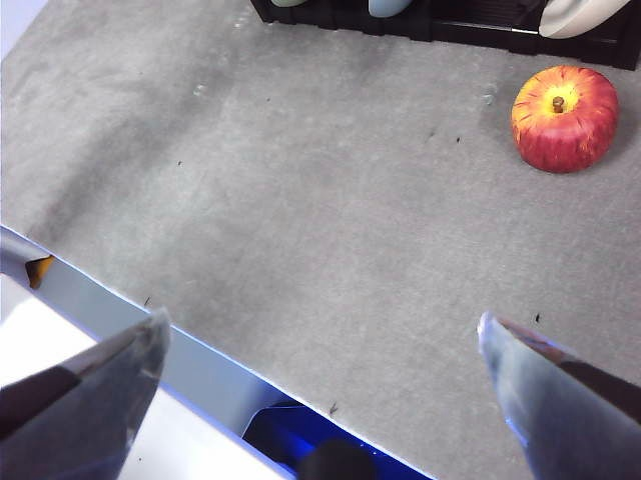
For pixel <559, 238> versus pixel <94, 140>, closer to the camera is pixel <559, 238>.
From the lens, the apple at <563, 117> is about 30.6 cm away.
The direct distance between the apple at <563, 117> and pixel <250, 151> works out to 29.7 cm.
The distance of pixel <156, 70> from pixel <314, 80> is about 24.3 cm.
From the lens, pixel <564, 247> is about 33.3 cm away.
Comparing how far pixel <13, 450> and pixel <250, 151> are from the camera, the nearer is pixel <13, 450>.
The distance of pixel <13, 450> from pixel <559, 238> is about 34.6 cm.
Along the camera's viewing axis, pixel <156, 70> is 59.6 cm out.
